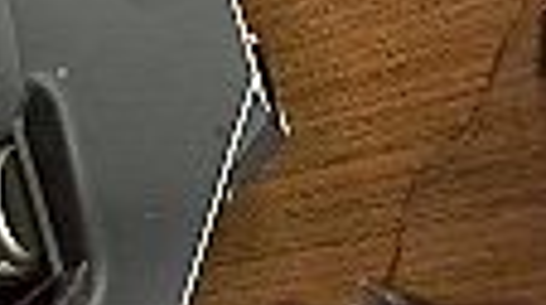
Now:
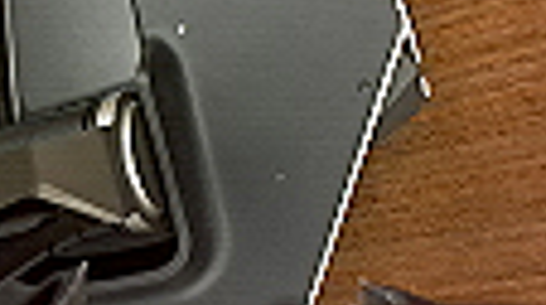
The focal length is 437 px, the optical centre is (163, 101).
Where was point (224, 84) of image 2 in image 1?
[98, 128]
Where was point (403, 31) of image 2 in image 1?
[253, 84]
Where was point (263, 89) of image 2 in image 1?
[132, 133]
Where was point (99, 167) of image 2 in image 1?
out of view
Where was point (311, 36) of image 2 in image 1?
[176, 84]
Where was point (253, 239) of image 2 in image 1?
[122, 274]
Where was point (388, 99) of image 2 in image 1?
[242, 143]
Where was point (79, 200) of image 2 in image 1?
out of view
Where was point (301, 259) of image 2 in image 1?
[165, 291]
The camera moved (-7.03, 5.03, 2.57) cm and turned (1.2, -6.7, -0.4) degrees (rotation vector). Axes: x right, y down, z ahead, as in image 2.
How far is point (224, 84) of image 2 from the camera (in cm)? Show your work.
Match in image 1: (98, 128)
Lens distortion: small
With the camera's turn undone = (98, 128) rotated by (-1.2, 6.7, 0.4) degrees = (149, 137)
Disparity in x = 149 - 224 = -75 px
Pixels from centre = 149 - 163 = -14 px
Depth = (focal length * move right - pixels from centre * move ahead) / disparity = (437 * (-7.03) - (-14) * 2.57) / (-75) = (-3072.11 - (-35.98)) / (-75) = -3036.13 / (-75) = 40.5 cm
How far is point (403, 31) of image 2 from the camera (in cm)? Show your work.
Match in image 1: (253, 84)
Lens distortion: small
With the camera's turn undone = (253, 84) rotated by (-1.2, 6.7, 0.4) degrees = (308, 94)
Disparity in x = 308 - 403 = -95 px
Pixels from centre = 308 - 163 = 145 px
Depth = (focal length * move right - pixels from centre * move ahead) / disparity = (437 * (-7.03) - 145 * 2.57) / (-95) = (-3072.11 - 372.65) / (-95) = -3444.76 / (-95) = 36.3 cm
